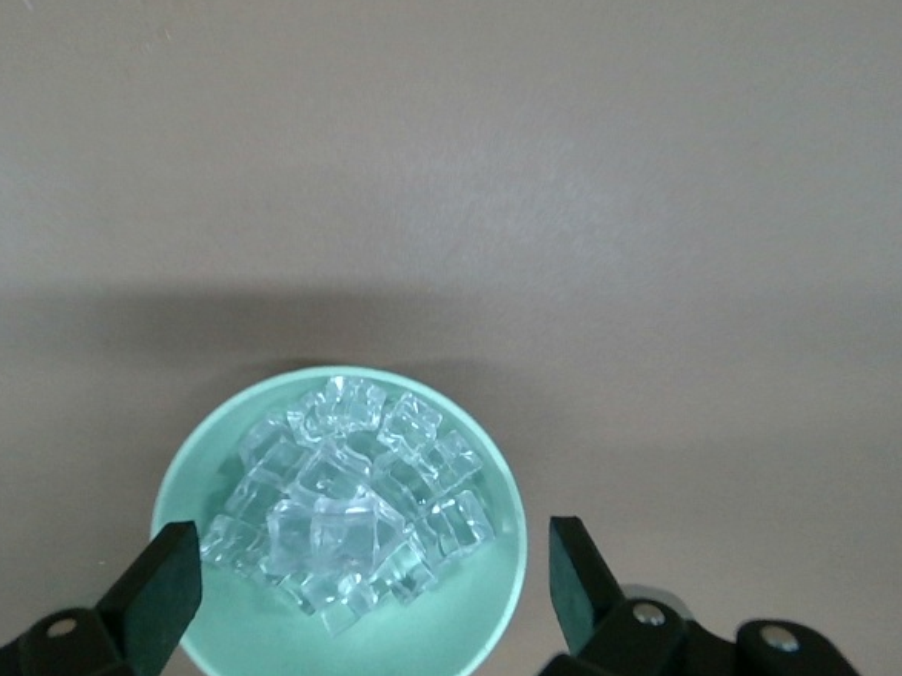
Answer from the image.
To line up with the bowl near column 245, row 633, the gripper must shift left.
Pointing the TCP at the bowl means moving it in the image down.
The axial distance from the jaws to the ice near column 407, row 430 is 0.063 m.
For the fingers to line up with the ice near column 407, row 430, the hand should shift 0.009 m to the right.
